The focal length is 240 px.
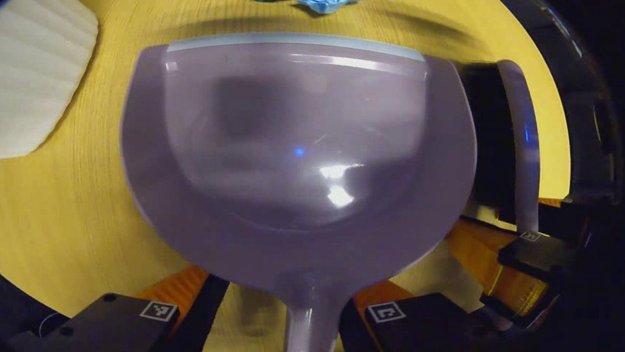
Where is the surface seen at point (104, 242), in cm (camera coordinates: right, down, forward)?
(-17.8, 6.7, 13.6)

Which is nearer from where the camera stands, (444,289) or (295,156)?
(295,156)

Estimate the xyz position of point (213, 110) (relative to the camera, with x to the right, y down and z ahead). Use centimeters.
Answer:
(-6.3, -4.9, 13.7)

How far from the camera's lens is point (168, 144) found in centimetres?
13.2

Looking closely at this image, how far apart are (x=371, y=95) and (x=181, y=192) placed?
144 millimetres

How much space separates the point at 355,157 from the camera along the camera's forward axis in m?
0.15

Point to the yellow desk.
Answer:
(49, 218)

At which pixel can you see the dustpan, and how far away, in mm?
(296, 160), 148 mm

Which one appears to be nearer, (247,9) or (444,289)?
(247,9)

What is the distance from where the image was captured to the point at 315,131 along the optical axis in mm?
148

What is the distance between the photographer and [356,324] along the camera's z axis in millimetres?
80

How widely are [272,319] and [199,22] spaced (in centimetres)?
29.7

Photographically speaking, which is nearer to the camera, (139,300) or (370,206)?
(139,300)

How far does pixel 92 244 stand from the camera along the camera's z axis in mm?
132

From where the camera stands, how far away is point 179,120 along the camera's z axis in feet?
0.44

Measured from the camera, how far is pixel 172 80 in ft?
0.42

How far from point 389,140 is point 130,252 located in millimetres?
228

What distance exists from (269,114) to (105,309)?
0.15 metres

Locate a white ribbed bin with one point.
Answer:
(9, 105)

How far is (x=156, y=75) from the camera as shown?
4.83 inches
